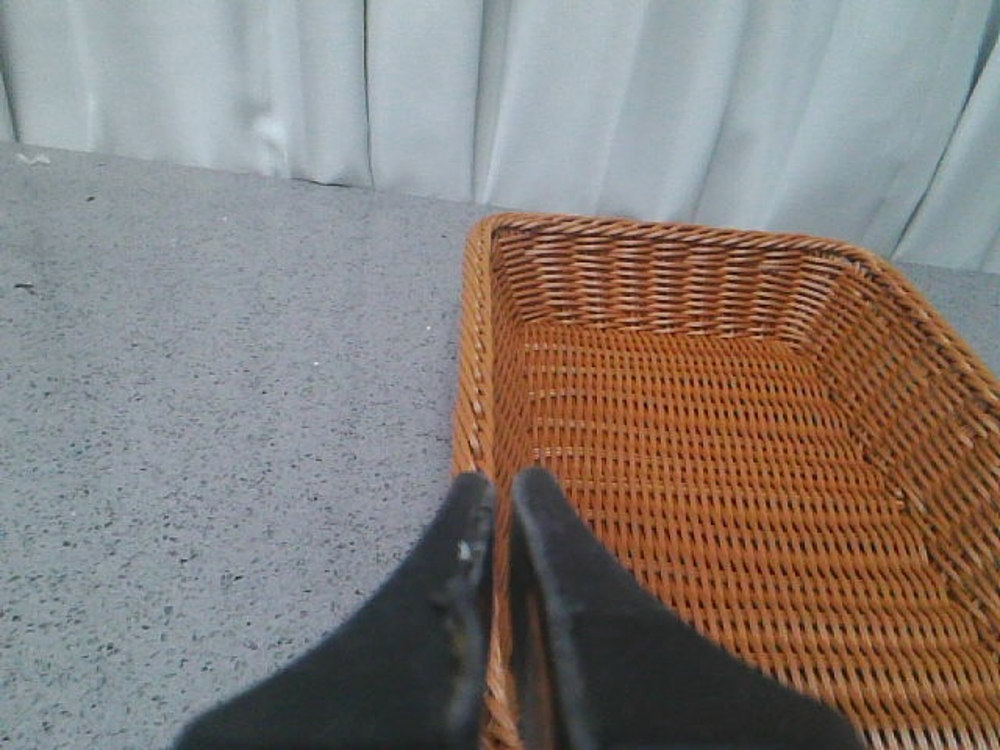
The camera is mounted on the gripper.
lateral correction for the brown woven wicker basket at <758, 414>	right
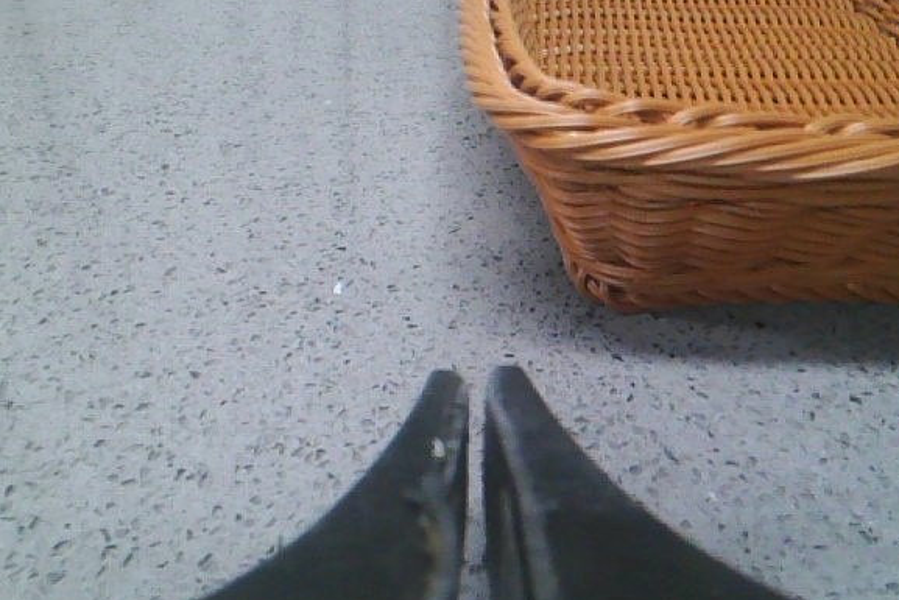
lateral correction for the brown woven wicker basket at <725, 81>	right
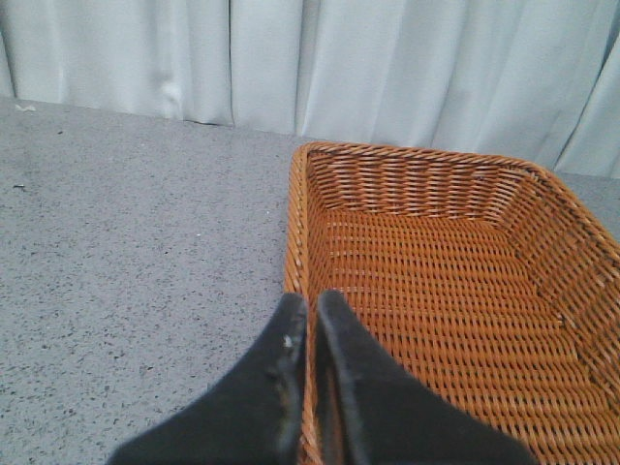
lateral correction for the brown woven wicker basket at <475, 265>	right
